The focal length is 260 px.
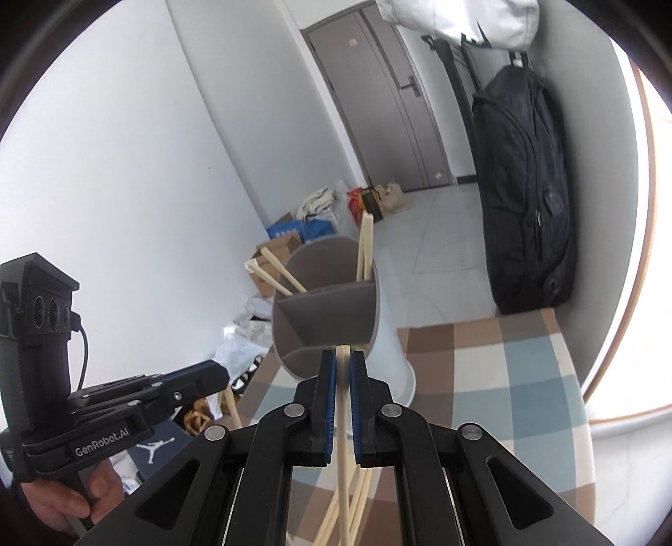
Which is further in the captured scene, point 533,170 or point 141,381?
point 533,170

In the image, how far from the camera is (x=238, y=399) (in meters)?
0.829

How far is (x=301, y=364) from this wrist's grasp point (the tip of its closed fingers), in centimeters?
10.1

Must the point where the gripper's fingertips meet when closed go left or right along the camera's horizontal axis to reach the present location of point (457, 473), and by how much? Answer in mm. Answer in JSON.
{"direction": "right", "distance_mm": 35}

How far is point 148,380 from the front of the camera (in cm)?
14.7

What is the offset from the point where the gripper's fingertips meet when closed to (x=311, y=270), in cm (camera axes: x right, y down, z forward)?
(-3.1, -5.8, 12.2)

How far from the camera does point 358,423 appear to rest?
0.259 feet

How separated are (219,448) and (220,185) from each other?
123.9 centimetres

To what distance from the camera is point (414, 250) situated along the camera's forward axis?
4.305 feet

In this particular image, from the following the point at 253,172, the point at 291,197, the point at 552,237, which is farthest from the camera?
the point at 291,197

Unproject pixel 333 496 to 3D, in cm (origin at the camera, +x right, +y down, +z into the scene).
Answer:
(-0.8, 19.4, 18.9)

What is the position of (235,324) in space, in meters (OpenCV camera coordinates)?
(-0.461, 0.138, 1.057)

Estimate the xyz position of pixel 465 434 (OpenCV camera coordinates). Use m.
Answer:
(0.039, 0.045, 0.065)

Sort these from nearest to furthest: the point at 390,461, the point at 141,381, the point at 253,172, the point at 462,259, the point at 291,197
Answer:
the point at 390,461 < the point at 141,381 < the point at 462,259 < the point at 253,172 < the point at 291,197

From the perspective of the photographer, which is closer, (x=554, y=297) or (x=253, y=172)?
(x=554, y=297)

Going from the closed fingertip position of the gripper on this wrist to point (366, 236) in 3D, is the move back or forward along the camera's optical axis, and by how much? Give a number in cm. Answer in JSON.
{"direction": "forward", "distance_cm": 6.6}

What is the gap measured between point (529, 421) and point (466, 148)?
7.051ft

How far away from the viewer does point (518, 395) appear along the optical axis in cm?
19.8

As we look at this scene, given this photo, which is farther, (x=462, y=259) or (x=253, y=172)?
(x=253, y=172)

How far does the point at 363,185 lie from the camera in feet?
7.234

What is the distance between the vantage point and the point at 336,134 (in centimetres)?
194.9

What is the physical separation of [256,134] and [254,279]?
2.826 feet

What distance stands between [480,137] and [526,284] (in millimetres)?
257

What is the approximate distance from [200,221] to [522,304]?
1.139 m

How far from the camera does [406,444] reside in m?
0.065

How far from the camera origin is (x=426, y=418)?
22.9 cm

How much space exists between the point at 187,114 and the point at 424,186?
1.907m
